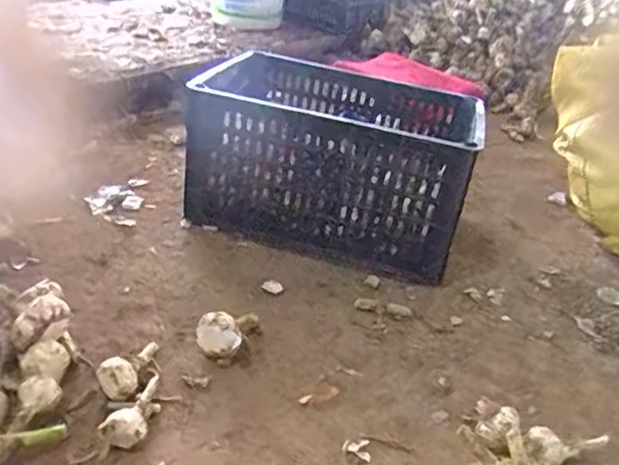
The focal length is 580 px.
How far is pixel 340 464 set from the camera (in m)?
0.599

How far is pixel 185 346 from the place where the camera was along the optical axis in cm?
72.8

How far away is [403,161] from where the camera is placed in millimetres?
902

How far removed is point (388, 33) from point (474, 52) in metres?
0.373

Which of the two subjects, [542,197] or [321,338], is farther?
[542,197]

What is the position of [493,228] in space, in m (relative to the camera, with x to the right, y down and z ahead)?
(0.378, -0.009, 1.183)

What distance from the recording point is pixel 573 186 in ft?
4.080

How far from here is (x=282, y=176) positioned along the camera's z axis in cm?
93.6

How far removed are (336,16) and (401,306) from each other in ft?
5.672

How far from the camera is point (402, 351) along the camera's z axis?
0.788 metres

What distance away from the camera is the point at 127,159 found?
47.40 inches

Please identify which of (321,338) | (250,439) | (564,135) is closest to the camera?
(250,439)

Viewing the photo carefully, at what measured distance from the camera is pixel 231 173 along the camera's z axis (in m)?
0.948

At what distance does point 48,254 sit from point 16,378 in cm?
28.6

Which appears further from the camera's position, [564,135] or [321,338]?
[564,135]

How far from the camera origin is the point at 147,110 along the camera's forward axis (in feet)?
4.574

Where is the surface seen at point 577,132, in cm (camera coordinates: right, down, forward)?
(54.1, -20.2, 115.9)

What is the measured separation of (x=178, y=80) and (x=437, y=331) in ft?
3.151

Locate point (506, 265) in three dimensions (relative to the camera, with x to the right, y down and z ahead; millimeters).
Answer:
(360, 60, 1048)

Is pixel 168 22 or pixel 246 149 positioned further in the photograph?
pixel 168 22

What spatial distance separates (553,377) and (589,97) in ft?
2.076

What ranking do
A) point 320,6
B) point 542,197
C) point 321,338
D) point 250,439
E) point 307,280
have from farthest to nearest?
point 320,6
point 542,197
point 307,280
point 321,338
point 250,439

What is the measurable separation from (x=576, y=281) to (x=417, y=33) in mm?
1469
